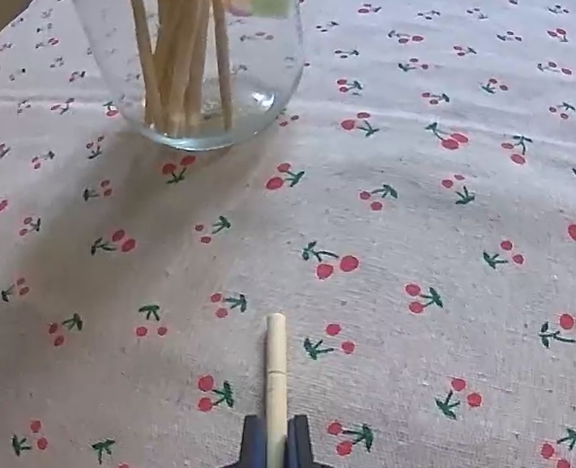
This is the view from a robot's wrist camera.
Q: How distant is the surface at (375, 401) from the cherry-print tablecloth at (476, 223)?
A: Approx. 73 mm.
Q: Which is nearer in depth, the surface at (232, 23) or the surface at (502, 0)?
A: The surface at (232, 23).
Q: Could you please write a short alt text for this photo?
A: A gripper holds a thin wooden stick over a cherry-patterned cloth, with a glass container of sticks behind it.
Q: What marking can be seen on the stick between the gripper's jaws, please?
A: A thin line around it
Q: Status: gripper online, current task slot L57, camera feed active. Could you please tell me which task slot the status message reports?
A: The status message reports task slot L57.
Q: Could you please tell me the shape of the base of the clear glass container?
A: Rounded
